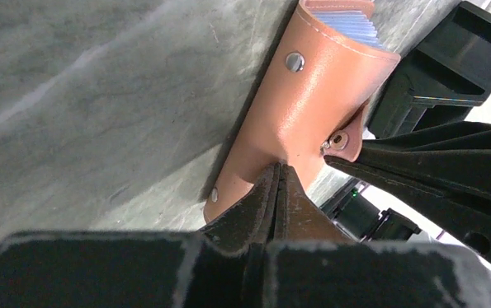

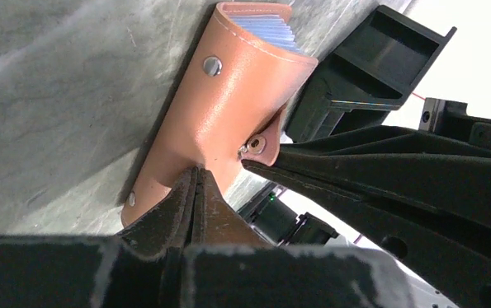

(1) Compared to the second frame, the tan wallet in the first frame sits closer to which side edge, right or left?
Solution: Right
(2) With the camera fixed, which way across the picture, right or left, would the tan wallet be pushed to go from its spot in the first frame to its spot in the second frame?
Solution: Left
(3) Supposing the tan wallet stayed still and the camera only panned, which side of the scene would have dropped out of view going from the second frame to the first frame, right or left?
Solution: Right
